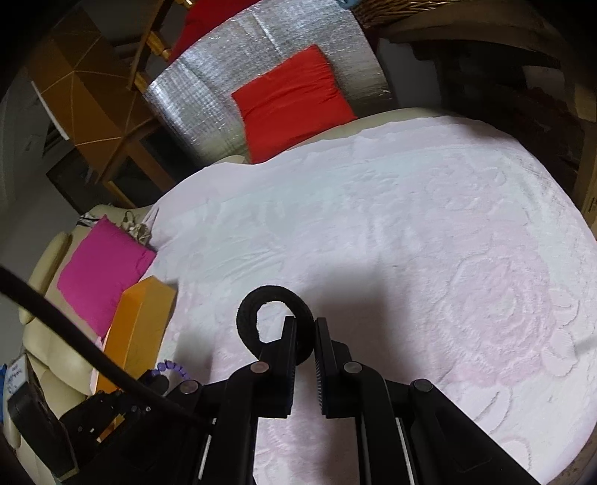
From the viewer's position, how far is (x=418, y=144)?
32.3cm

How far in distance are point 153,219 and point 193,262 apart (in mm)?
480

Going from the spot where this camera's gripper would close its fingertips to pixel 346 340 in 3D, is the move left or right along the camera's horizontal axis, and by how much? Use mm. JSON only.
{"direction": "right", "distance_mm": 40}

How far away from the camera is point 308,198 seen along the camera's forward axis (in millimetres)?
370

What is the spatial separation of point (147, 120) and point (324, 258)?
118.9cm

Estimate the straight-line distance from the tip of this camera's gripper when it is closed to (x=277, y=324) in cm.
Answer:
12.6

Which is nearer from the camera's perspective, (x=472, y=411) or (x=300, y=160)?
(x=472, y=411)

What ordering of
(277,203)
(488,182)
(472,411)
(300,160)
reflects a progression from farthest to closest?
(300,160), (277,203), (488,182), (472,411)

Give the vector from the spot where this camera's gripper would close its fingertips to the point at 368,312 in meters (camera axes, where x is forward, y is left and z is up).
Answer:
(0.081, -0.063, -0.011)

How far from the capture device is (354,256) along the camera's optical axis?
0.847ft

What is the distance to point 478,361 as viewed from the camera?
0.131 meters

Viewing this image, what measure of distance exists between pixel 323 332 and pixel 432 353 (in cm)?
11.7

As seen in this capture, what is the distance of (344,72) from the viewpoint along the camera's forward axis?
65.9cm

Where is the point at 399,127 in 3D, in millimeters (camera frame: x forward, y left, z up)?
(387, -203, 283)

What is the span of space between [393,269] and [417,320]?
0.063m

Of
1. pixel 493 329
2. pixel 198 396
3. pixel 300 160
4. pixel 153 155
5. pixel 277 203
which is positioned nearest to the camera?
pixel 198 396

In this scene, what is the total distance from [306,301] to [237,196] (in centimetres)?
40.1

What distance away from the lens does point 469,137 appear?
0.274 metres

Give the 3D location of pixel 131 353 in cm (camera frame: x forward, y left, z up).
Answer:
(28.7, 29.0, -15.4)

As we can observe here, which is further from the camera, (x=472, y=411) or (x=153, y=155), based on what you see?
(x=153, y=155)

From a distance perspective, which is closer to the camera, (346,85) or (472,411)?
(472,411)

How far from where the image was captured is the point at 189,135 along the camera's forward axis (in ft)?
3.061

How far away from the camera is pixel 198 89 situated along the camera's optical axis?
739 millimetres

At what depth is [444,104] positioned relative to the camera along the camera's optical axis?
65.9cm

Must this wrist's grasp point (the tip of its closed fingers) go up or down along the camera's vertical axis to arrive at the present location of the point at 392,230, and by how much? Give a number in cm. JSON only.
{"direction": "up", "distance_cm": 7.4}

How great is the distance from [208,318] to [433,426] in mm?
323

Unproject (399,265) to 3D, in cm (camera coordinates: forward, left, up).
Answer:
(22.3, -10.1, -0.2)
